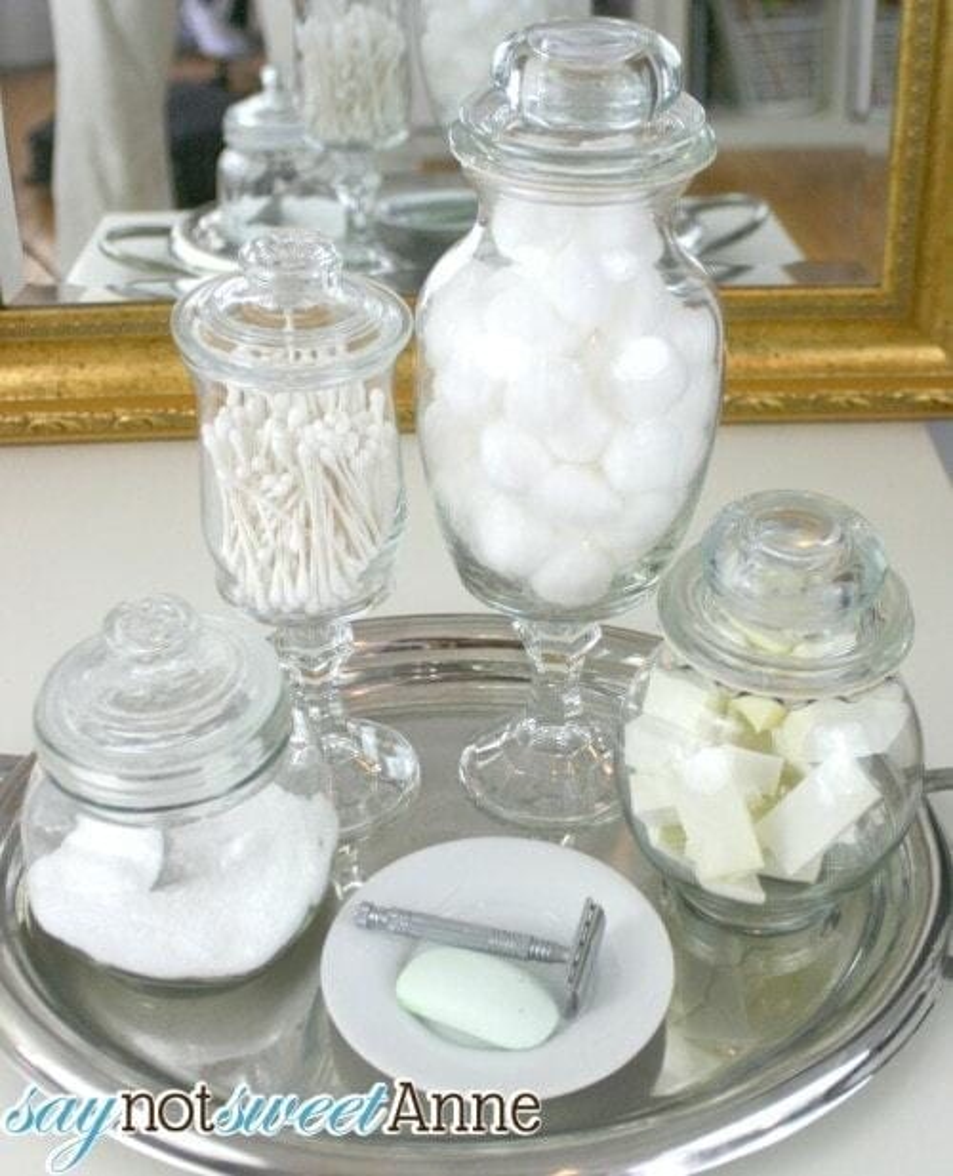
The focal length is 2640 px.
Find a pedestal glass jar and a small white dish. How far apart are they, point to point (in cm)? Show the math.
Pedestal glass jar: pixel (567, 380), depth: about 98.6 cm
Small white dish: pixel (515, 906), depth: about 100.5 cm
Difference across the image: about 19.9 cm
Depth difference = 100.5 - 98.6 = 1.9 cm
Straight-line distance = sqrt(difference across the image^2 + depth difference^2) = sqrt(19.9^2 + 1.9^2) = 20.0 cm
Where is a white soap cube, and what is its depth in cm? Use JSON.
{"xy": [816, 812], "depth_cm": 96.4}
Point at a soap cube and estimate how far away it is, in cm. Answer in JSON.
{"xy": [715, 820], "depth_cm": 96.6}
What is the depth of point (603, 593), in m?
1.044
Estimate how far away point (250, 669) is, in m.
0.966
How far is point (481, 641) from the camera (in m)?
1.194
